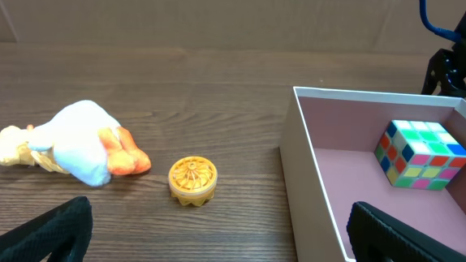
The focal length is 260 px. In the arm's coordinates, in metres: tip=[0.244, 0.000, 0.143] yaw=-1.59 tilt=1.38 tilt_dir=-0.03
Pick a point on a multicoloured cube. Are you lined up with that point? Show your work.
Multicoloured cube: pixel (421, 156)
Spot straight below the gripper: below the image
Gap right in the image ≈ 0.214 m
Gap up in the image ≈ 0.138 m
Image right, in the arm's axes = (cos(yaw), sin(yaw)) = (cos(-1.59), sin(-1.59)) = (-0.019, -1.000)
Image up, in the arm's axes = (-sin(yaw), cos(yaw)) = (1.000, -0.019)
Move = gap right * image right + gap up * image up = 0.214 * (-0.019, -1.000) + 0.138 * (1.000, -0.019) = (0.134, -0.217) m
New position = tip + move = (0.244, 0.000) + (0.134, -0.217) = (0.378, -0.217) m
Length of the move = sqrt(0.134^2 + (-0.217)^2) = 0.255 m
Lined up (within 0.02 m)? 0.255 >= 0.02, so no
